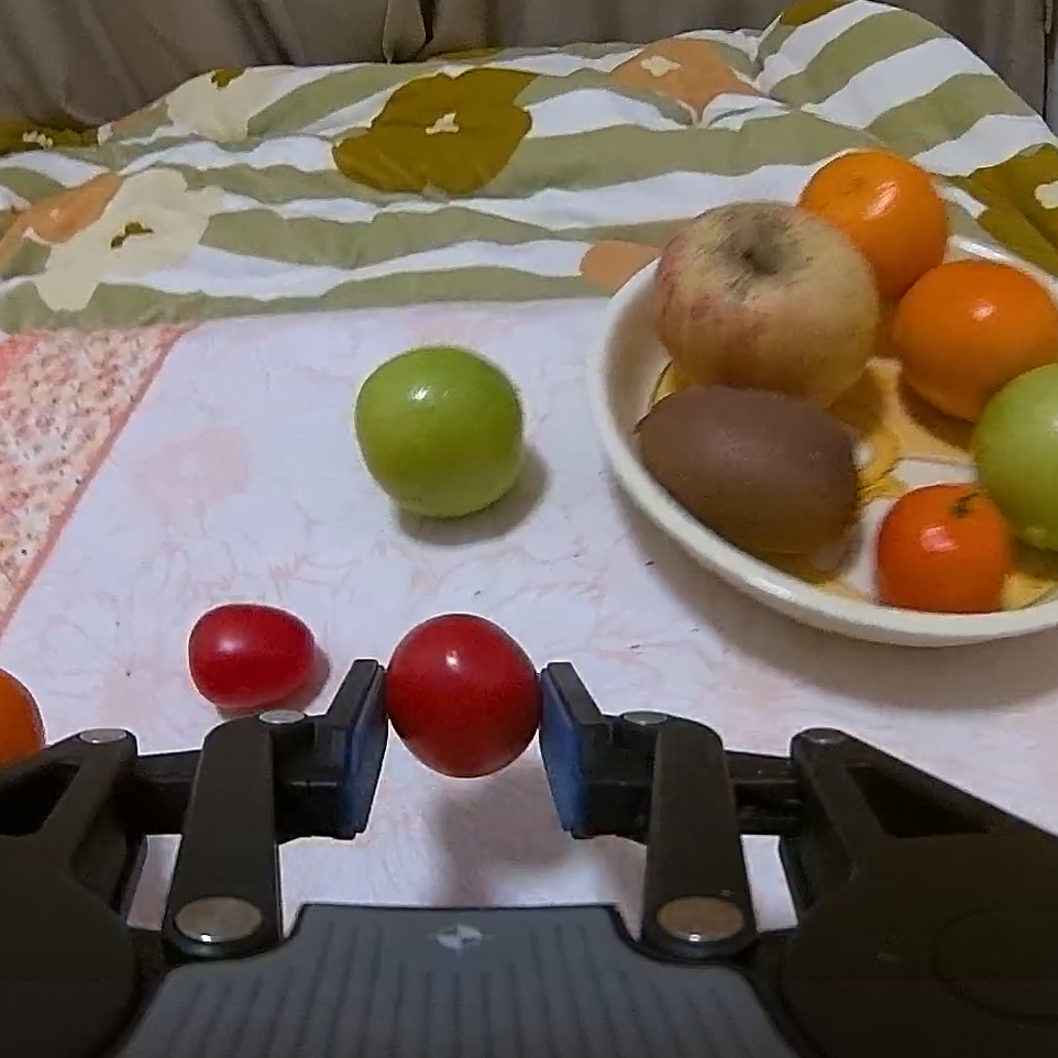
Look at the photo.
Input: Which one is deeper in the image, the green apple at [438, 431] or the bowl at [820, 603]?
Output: The green apple
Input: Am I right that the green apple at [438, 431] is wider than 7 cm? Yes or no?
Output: No
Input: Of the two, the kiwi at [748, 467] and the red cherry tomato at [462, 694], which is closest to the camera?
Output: The red cherry tomato
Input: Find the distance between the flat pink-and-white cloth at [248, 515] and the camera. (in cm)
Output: ~28.1 cm
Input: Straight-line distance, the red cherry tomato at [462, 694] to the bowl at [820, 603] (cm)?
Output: ~9.8 cm
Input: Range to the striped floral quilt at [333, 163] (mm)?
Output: ~927 mm
